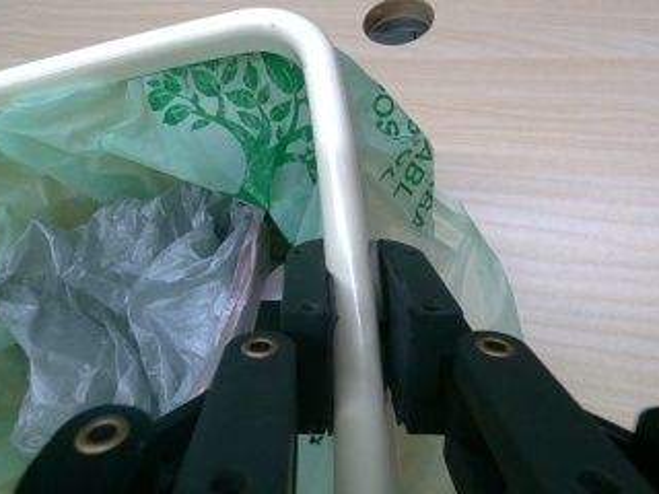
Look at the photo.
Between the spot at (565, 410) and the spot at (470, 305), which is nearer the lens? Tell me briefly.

The spot at (565, 410), by the look of it.

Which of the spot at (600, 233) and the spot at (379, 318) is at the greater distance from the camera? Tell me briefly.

It would be the spot at (600, 233).

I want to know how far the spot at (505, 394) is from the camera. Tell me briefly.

Its depth is about 6.0cm.

